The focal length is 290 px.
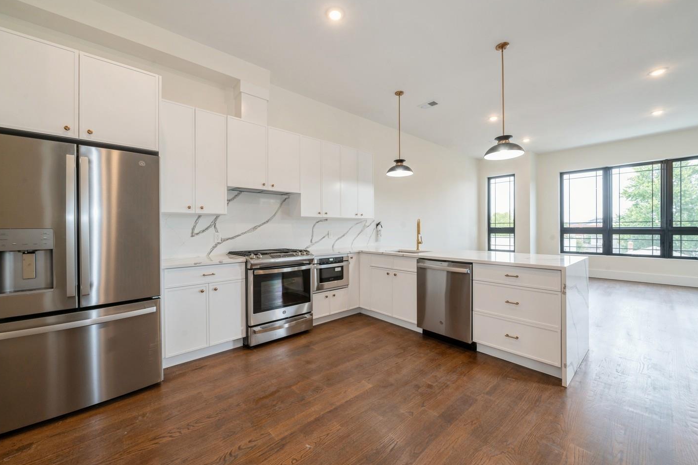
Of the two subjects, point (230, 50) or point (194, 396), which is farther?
point (230, 50)

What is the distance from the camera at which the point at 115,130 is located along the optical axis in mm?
2080

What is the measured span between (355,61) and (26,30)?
2.90 meters

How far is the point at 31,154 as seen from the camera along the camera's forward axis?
1.72 metres

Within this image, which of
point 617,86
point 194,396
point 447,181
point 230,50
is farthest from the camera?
point 447,181

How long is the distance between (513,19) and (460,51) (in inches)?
21.5

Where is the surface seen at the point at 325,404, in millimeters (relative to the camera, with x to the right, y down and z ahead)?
(-177, 1231, 2035)

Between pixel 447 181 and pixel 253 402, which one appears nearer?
pixel 253 402

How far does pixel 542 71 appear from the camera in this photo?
351cm

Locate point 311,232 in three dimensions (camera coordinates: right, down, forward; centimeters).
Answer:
(-56, 0, 417)

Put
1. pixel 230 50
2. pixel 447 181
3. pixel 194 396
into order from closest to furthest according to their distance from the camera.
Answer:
pixel 194 396
pixel 230 50
pixel 447 181

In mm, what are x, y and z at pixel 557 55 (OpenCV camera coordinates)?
(2240, -1909, 3185)

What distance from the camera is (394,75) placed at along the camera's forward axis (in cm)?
356

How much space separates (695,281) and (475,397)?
694 centimetres

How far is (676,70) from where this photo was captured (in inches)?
139

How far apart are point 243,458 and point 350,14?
3.35 meters

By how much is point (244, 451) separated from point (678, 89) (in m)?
6.44

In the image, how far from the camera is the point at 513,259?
9.01 ft

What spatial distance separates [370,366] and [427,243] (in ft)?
13.6

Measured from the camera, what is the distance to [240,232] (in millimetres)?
3427

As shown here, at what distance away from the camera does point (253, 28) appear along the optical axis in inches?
106

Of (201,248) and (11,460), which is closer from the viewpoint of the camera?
(11,460)

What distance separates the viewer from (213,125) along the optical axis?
2.88 metres
